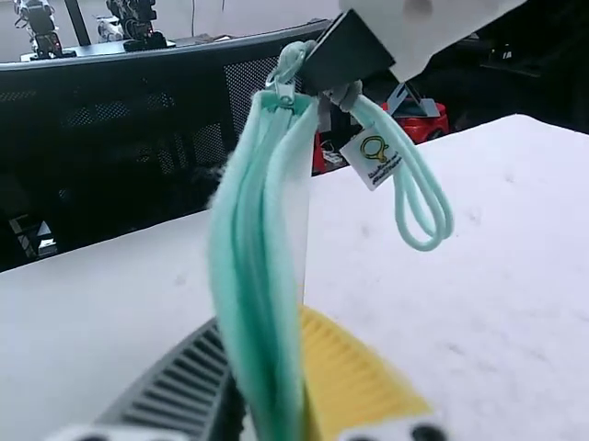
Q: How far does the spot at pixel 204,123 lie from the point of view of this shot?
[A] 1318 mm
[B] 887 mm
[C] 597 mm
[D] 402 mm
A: [C] 597 mm
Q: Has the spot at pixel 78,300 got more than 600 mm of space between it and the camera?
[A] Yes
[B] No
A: [B] No
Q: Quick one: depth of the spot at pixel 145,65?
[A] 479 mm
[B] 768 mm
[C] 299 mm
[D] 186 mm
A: [A] 479 mm
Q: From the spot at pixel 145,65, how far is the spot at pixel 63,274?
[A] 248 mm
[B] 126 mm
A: [A] 248 mm
